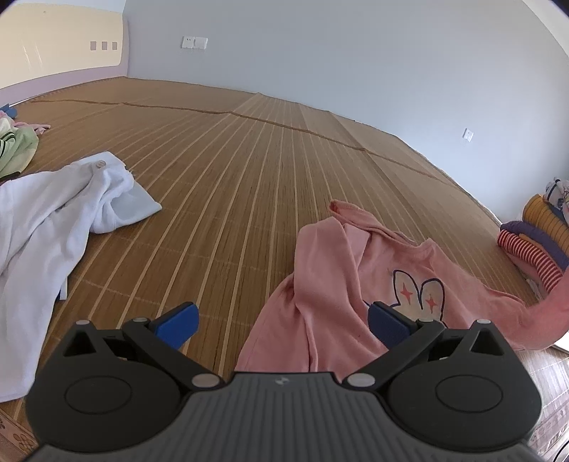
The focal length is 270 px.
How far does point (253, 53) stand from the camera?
53.60 inches

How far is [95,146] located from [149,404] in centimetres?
48.8

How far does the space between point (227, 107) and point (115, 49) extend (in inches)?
47.73

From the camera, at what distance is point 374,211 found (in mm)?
409

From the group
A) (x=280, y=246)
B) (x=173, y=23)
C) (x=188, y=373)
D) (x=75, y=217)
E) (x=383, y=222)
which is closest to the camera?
(x=188, y=373)

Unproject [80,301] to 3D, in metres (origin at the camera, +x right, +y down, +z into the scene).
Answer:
(-0.158, 0.048, 0.157)

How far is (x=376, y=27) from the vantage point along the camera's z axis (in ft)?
3.940

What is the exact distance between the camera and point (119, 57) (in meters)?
1.189

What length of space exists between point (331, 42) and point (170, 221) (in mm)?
1634

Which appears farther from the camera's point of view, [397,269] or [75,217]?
[397,269]

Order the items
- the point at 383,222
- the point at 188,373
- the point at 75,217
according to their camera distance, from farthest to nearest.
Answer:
the point at 383,222, the point at 75,217, the point at 188,373

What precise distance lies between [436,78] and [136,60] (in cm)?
208.3

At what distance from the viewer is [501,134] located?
4.846ft

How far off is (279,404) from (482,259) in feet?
1.645

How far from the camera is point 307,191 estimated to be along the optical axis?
40.0cm

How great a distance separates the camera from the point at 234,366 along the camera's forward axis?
0.529ft

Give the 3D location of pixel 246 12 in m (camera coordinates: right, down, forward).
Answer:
(-0.233, -1.409, 1.197)

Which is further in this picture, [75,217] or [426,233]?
[426,233]

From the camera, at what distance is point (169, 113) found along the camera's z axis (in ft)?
2.057

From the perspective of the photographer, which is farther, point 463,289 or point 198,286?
point 463,289

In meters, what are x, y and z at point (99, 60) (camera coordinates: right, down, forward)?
(-1.084, -1.047, 1.001)

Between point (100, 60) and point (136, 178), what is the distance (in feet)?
4.895

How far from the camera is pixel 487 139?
1.528m
